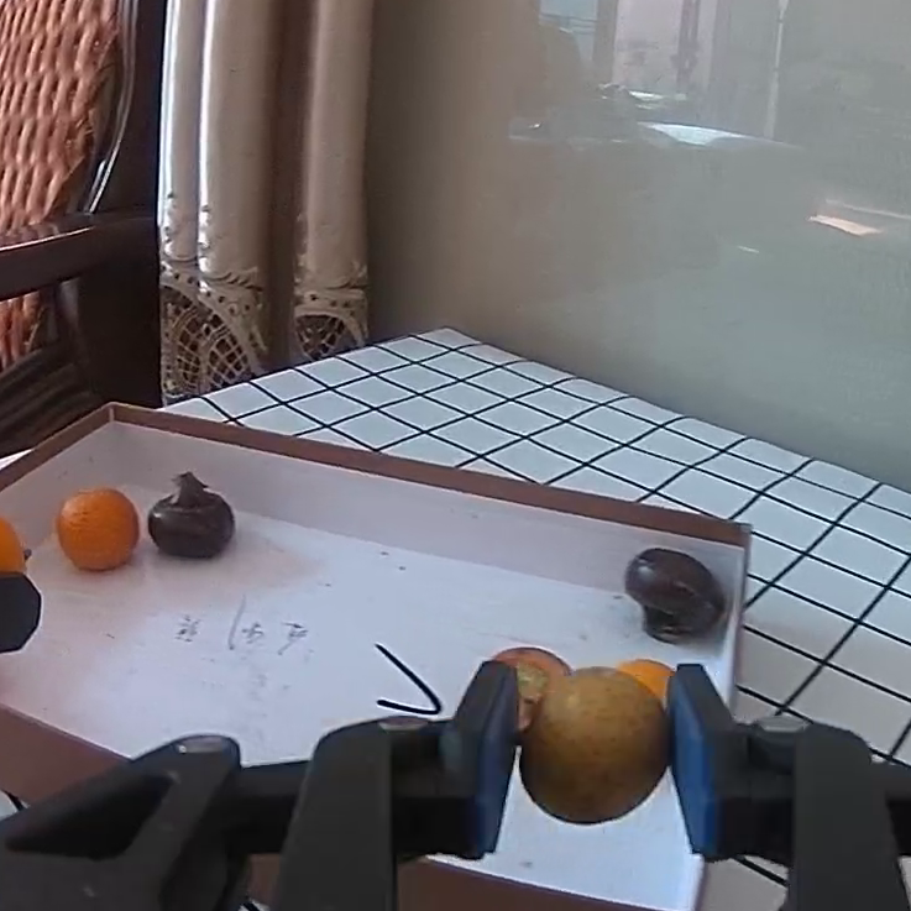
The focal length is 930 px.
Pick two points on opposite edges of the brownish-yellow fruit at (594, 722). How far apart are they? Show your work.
True span ≈ 2.3 cm
Edges: (593, 666), (597, 823)
Apparent span = √((597 - 593)² + (823 - 666)²) = 157 px
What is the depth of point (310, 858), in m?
0.067
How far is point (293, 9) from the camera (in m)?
0.663
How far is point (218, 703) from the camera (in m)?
0.317
